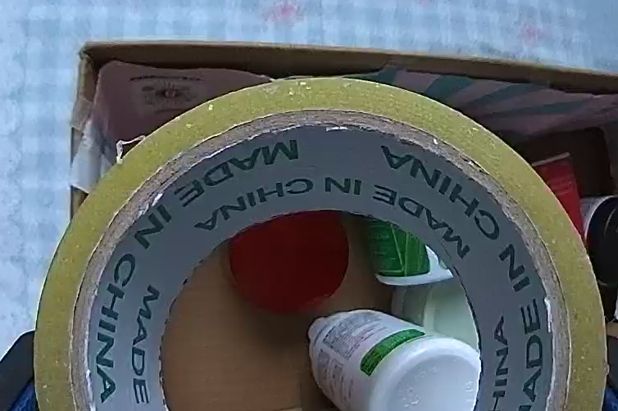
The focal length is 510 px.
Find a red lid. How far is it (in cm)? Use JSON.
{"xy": [290, 260], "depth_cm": 21.2}
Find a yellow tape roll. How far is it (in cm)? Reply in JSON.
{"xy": [61, 338], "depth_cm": 7.2}
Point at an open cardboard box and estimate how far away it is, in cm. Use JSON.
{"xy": [388, 56], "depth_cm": 17.5}
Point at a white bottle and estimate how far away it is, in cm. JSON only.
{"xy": [388, 387], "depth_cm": 15.3}
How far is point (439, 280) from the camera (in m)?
0.212
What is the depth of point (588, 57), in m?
0.324
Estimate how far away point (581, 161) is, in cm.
30.7
